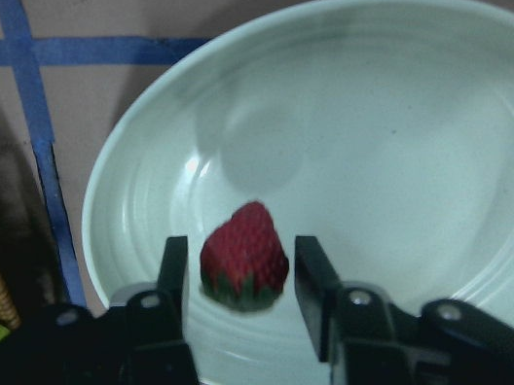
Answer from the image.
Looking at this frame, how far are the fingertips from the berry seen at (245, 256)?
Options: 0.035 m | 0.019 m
0.019 m

